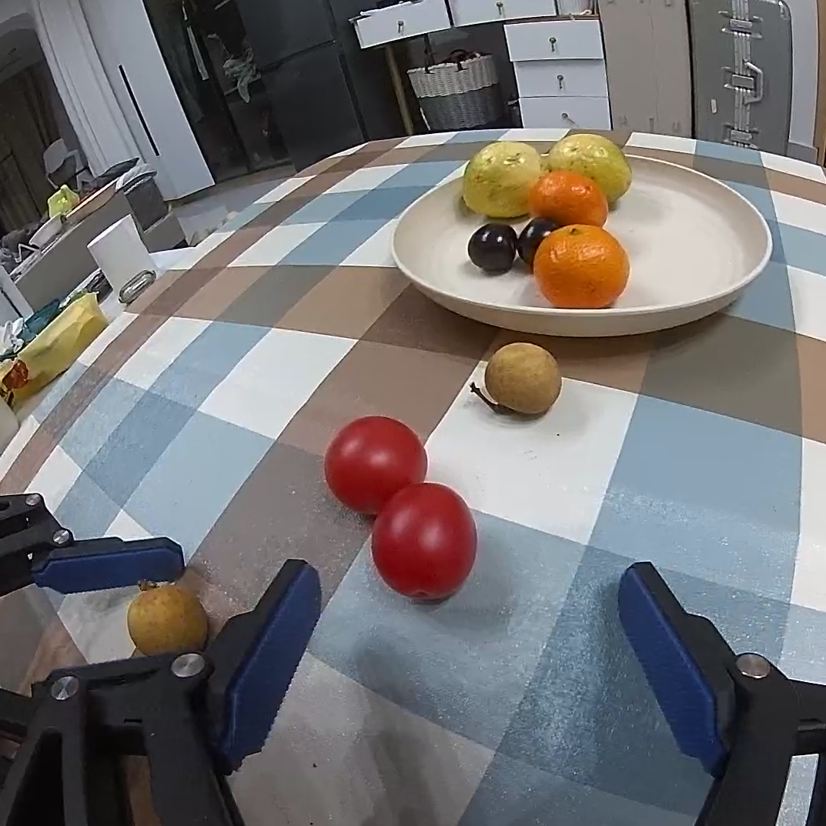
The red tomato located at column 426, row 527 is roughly 1.1 inches across.
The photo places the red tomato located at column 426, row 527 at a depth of 4.7 inches.
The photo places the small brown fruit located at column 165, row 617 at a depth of 4.6 inches.
